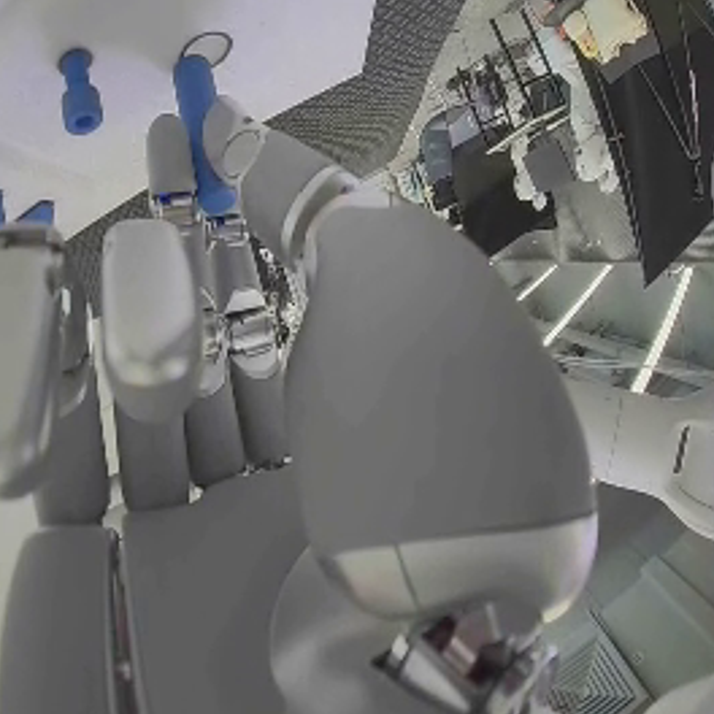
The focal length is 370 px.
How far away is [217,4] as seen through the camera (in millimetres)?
94

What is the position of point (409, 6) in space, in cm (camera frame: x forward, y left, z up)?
(16.2, -3.5, 15.4)

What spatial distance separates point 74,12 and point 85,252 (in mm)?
226

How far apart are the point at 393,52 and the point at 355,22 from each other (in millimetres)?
66

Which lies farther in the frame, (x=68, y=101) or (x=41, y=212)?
(x=41, y=212)

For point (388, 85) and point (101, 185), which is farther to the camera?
point (388, 85)

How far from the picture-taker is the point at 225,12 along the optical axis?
100mm

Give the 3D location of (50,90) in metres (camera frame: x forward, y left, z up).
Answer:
(0.080, 0.105, 0.068)

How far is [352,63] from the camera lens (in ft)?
0.642

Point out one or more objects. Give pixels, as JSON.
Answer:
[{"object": "slim blue peg", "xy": [193, 125]}]

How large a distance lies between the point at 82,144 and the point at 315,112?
167 mm

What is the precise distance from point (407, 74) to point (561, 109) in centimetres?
253.8

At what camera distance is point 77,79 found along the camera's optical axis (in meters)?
0.075

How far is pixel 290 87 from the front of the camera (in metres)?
0.182

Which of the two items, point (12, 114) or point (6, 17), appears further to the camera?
point (12, 114)

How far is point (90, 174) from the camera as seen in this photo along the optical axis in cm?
14.8

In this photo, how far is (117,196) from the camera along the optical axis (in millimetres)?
193

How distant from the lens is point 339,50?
0.172m
